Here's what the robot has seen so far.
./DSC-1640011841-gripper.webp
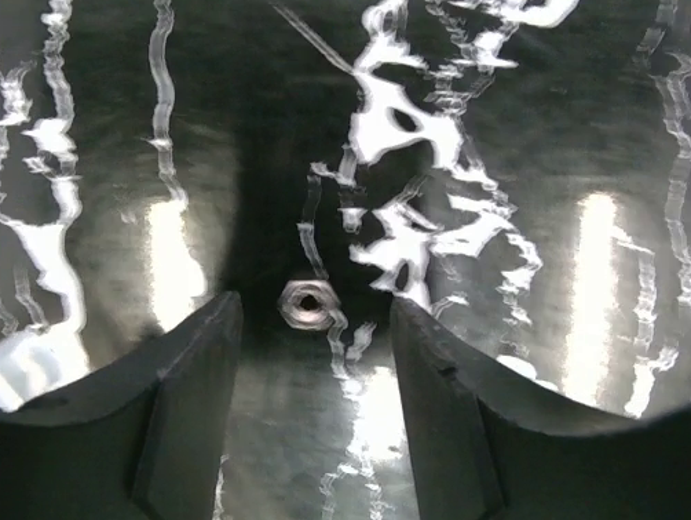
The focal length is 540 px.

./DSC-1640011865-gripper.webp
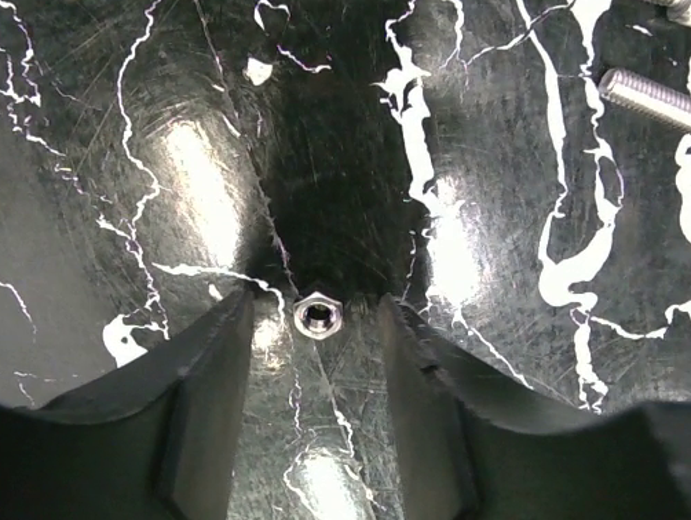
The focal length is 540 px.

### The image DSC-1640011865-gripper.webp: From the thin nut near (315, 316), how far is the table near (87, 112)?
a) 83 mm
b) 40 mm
a) 83 mm

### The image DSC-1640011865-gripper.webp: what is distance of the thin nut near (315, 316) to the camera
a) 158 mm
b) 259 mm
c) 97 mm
a) 158 mm

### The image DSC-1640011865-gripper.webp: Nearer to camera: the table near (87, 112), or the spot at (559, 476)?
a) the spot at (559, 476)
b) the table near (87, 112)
a) the spot at (559, 476)

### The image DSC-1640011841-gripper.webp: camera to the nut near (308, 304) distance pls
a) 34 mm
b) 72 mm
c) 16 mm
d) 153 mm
d) 153 mm

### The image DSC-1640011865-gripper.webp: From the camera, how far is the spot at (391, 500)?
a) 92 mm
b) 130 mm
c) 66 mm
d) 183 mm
d) 183 mm

